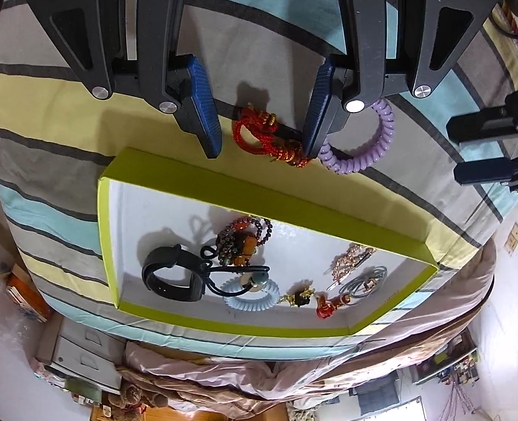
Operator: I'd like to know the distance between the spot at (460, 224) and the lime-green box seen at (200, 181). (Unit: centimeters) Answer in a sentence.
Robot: The distance separating the spot at (460, 224) and the lime-green box seen at (200, 181) is roughly 26.1 centimeters.
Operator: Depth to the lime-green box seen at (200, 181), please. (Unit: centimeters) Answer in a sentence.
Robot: Measured from the camera, the lime-green box seen at (200, 181) is 11.9 centimeters away.
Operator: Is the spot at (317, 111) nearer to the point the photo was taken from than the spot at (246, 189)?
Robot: Yep
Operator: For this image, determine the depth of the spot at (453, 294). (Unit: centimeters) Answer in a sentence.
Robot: The spot at (453, 294) lies at roughly 49.5 centimeters from the camera.
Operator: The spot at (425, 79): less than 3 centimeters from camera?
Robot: Nope
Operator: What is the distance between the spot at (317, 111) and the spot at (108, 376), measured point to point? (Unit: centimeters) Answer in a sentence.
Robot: The straight-line distance between the spot at (317, 111) and the spot at (108, 376) is 131.0 centimeters.
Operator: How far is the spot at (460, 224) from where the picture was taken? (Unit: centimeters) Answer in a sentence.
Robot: From the viewpoint of this photo, the spot at (460, 224) is 18.7 centimeters away.
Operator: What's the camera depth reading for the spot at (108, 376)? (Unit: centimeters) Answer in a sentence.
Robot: Looking through the camera, the spot at (108, 376) is about 74.3 centimeters away.
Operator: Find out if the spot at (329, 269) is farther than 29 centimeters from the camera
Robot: Nope
